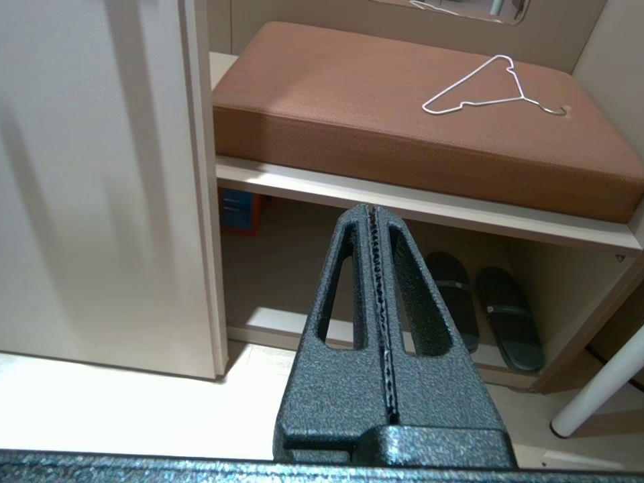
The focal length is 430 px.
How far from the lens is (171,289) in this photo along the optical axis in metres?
0.695

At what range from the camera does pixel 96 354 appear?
84.1 cm

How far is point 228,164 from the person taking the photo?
68.1 centimetres

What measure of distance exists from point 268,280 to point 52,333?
17.21 inches

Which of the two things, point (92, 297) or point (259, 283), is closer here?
point (92, 297)

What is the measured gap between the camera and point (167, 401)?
2.724ft

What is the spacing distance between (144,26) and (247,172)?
0.272m

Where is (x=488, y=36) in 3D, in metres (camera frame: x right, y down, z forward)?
(0.366, -0.453, 0.953)

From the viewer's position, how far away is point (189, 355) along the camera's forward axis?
0.817 m

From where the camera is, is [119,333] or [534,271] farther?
[534,271]

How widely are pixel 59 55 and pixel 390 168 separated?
0.447 m

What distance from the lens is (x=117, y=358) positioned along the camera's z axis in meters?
0.845

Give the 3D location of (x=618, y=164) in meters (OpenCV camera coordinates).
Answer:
(0.445, -0.116, 0.646)

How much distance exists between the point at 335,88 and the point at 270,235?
483 millimetres

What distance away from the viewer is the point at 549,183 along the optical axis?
25.76 inches

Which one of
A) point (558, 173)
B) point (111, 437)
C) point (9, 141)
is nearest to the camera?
point (9, 141)

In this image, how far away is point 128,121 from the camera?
19.95 inches

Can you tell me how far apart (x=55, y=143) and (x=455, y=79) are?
26.36 inches

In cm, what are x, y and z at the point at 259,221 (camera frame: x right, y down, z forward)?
(-16.5, -5.2, 113.2)

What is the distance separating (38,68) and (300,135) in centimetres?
33.5

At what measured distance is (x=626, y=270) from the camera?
68.1cm

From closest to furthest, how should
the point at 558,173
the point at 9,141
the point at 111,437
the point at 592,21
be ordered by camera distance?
the point at 9,141
the point at 558,173
the point at 111,437
the point at 592,21

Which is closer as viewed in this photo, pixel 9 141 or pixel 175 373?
pixel 9 141
